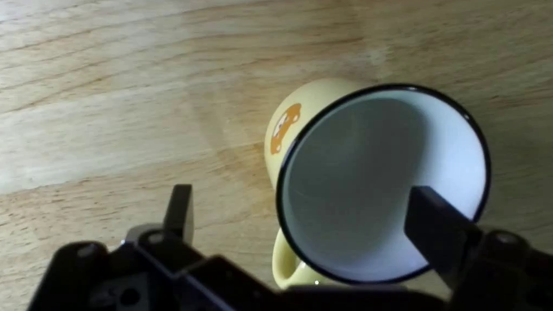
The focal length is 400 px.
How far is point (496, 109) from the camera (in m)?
0.26
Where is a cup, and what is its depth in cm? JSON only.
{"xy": [364, 140], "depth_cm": 25.8}
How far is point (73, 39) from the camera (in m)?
0.23
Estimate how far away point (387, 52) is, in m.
0.25
